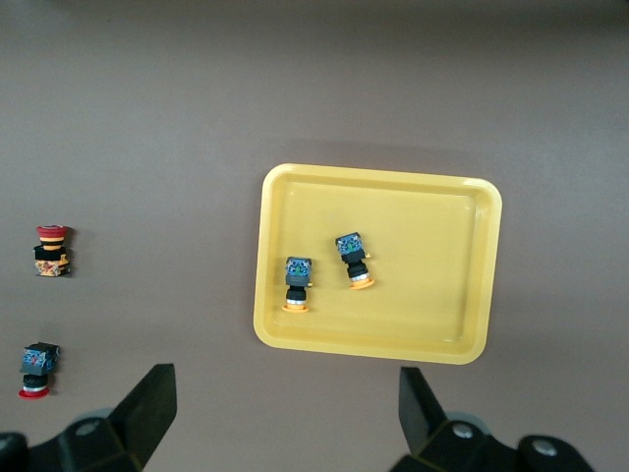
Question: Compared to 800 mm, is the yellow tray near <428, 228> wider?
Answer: no

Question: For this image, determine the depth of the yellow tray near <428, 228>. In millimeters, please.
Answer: 556 mm

